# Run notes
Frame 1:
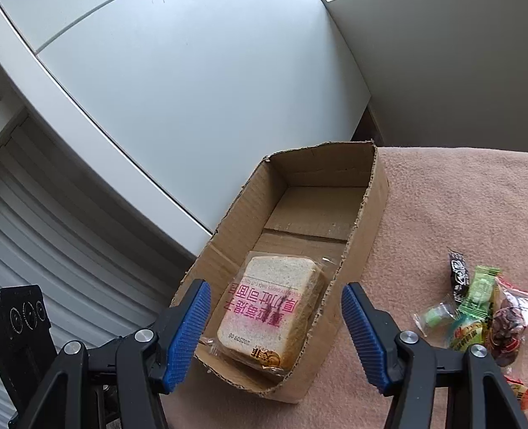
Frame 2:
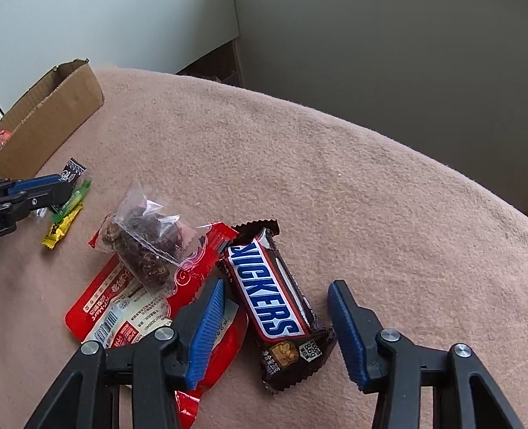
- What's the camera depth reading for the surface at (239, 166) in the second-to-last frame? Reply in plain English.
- It's roughly 0.384 m from the lens.
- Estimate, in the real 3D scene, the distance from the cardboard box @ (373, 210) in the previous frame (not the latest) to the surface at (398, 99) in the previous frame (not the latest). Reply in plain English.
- I'd say 0.598 m.
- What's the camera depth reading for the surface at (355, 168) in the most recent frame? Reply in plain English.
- That's 0.160 m.
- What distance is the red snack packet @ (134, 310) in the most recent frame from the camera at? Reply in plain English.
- Roughly 0.117 m from the viewpoint.
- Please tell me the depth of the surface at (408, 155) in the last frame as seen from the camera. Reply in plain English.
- Maybe 0.161 m.
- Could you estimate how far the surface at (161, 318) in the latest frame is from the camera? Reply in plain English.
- Its depth is about 0.112 m.
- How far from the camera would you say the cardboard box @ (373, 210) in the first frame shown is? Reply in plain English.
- The camera is 0.226 m from the cardboard box @ (373, 210) in the first frame shown.
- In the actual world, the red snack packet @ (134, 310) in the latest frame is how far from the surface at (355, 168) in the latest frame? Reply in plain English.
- Looks like 0.158 m.
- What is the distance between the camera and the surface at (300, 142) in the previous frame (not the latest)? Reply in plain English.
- Looks like 0.476 m.
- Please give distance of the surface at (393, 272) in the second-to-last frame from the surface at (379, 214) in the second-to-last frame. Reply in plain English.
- Approximately 0.063 m.
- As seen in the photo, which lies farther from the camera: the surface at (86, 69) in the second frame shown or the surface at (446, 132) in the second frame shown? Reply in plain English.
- The surface at (446, 132) in the second frame shown lies farther out.
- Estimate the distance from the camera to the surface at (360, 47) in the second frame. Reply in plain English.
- That's 0.473 m.
